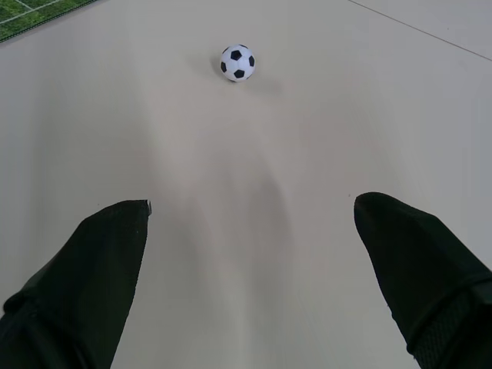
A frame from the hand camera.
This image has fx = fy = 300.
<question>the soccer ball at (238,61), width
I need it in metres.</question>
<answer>0.020 m</answer>
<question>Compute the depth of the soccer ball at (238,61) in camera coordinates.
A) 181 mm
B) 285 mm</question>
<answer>A</answer>
